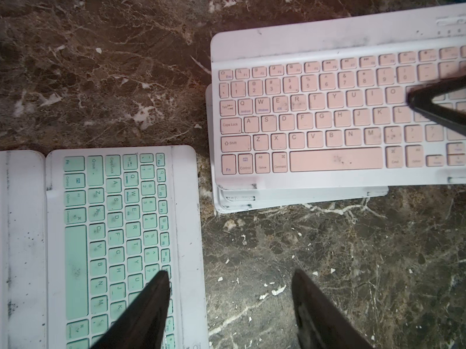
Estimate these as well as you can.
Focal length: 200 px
The mint-green keypad located at (75, 198) lies ahead of the gripper tips, along the gripper axis, by 0.10 m.
Relative to my fingers, the pink keyboard located at (314, 115) is on my right.
Measured against the claw, the mint-green keypad located at (75, 198) lies left.
Counting only the direction the gripper points, the pink keyboard located at (314, 115) is ahead of the jaw tips by 0.12 m.
